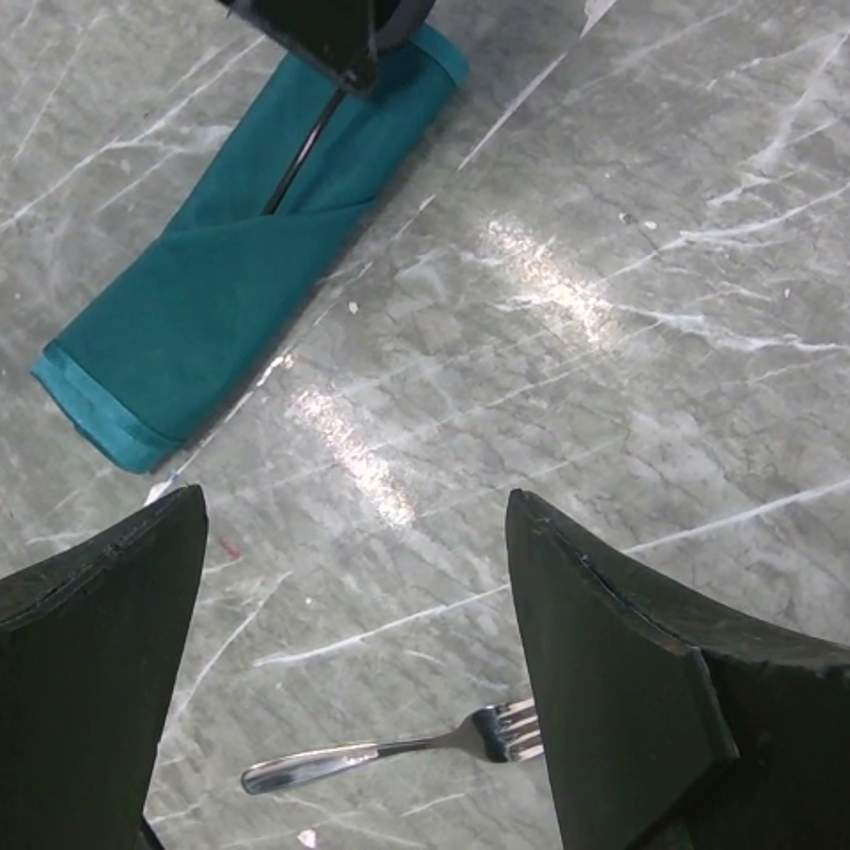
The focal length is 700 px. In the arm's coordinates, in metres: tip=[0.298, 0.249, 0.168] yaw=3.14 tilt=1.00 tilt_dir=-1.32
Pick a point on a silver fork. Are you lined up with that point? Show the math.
Silver fork: at (502, 734)
Spot straight below the gripper: (500, 493)
Offset right in the picture ~ -0.001 m
Offset up in the picture ~ -0.100 m
Picture right, in the arm's axes = (cos(yaw), sin(yaw)) = (cos(3.14), sin(3.14)) = (-1.000, 0.002)
Picture up, in the arm's axes = (-sin(yaw), cos(yaw)) = (-0.002, -1.000)
Move = offset right * picture right + offset up * picture up = -0.001 * (-1.000, 0.002) + (-0.100) * (-0.002, -1.000) = (0.001, 0.100) m
New position = tip + move = (0.298, 0.249) + (0.001, 0.100) = (0.299, 0.349) m
Distance to move = sqrt(0.001**2 + 0.100**2) = 0.100 m
Lined up (within 0.02 m)? 0.100 >= 0.02, so no
